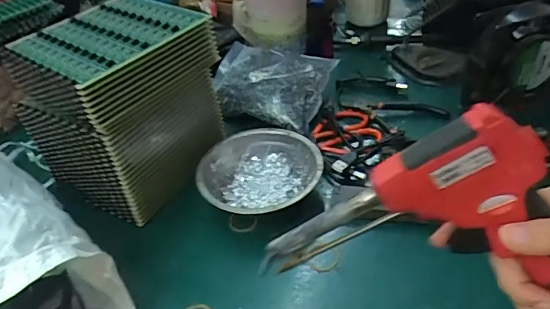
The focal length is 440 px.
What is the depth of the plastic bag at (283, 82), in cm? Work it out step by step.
Edges: (214, 77), (322, 101)
Real size ≈ 14.8 cm
Size in pixels = sqrt((322 - 214)^2 + (101 - 77)^2) = 111 px
Distance from the camera = focal length * real size / size in pixels = 440 * 14.8 / 111 = 58.7 cm
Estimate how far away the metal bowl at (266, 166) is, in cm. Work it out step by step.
Edges: (195, 182), (323, 159)
Real size ≈ 13.8 cm
Size in pixels = sqrt((323 - 195)^2 + (182 - 159)^2) = 130 px
Distance from the camera = focal length * real size / size in pixels = 440 * 13.8 / 130 = 46.7 cm
